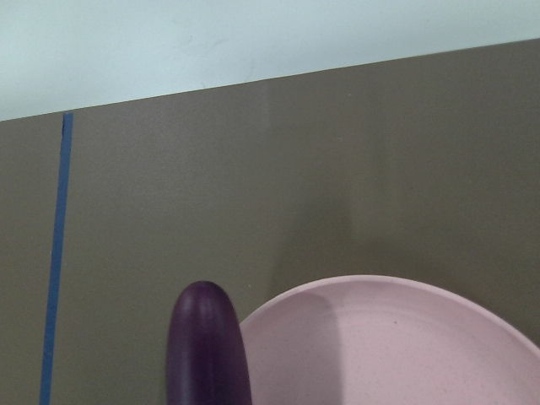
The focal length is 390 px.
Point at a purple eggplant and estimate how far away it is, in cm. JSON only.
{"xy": [207, 364], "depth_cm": 17.6}
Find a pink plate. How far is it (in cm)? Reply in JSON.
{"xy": [349, 339], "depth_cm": 21.8}
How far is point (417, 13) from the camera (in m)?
0.336
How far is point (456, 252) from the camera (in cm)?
21.3
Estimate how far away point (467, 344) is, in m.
0.195
